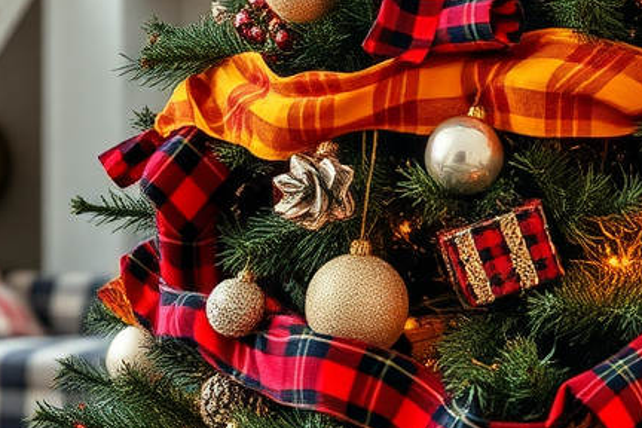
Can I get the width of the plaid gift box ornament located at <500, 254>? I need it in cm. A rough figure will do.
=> 9
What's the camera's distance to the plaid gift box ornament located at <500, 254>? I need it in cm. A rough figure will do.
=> 186
